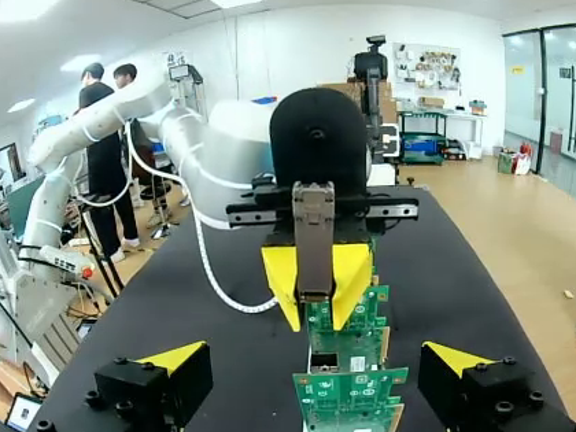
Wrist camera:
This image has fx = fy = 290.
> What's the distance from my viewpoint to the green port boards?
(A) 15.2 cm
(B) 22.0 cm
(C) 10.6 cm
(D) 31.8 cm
(A) 15.2 cm
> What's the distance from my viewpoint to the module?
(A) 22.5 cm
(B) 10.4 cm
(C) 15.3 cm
(B) 10.4 cm
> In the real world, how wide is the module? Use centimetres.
1.3 cm
